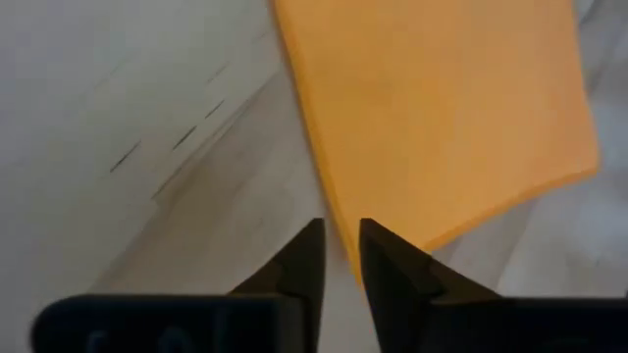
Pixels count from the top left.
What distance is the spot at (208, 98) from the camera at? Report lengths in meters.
0.12 meters
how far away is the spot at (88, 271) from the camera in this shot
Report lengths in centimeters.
11 centimeters
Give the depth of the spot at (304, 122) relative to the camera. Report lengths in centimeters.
14 centimeters
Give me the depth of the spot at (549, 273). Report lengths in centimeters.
22 centimeters
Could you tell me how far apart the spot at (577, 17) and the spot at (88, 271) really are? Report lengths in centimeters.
33 centimeters
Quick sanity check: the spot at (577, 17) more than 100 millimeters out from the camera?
yes
